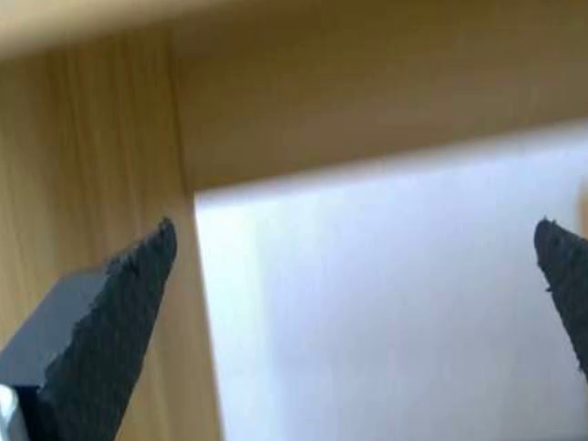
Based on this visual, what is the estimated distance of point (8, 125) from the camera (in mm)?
400

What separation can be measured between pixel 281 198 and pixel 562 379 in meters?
0.678

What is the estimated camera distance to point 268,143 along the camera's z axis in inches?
26.78

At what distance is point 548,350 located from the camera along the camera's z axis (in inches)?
35.64

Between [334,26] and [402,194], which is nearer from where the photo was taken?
[334,26]

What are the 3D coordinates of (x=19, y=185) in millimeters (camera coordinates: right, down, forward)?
(-240, -23, 404)

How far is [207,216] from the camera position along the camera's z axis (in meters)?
1.042

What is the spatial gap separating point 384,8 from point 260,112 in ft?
0.690

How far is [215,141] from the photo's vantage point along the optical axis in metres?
0.699

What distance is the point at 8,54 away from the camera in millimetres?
405

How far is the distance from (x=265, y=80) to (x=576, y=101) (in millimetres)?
431

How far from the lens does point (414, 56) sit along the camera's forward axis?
61.2 centimetres

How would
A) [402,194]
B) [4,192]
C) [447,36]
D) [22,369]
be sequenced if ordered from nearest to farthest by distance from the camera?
1. [22,369]
2. [4,192]
3. [447,36]
4. [402,194]

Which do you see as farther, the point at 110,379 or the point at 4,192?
the point at 4,192

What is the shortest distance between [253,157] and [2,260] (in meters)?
0.371

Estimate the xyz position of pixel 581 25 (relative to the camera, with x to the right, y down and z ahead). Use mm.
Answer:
(374, -191, 558)

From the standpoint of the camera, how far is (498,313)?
3.035ft

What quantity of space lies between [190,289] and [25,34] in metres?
0.389

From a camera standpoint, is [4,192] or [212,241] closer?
[4,192]

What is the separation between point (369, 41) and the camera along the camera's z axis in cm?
62.3

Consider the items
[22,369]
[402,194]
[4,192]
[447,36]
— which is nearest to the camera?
[22,369]

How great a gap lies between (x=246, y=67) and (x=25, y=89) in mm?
315

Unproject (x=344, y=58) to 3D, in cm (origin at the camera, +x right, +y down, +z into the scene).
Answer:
(7.2, -17.3, 63.5)
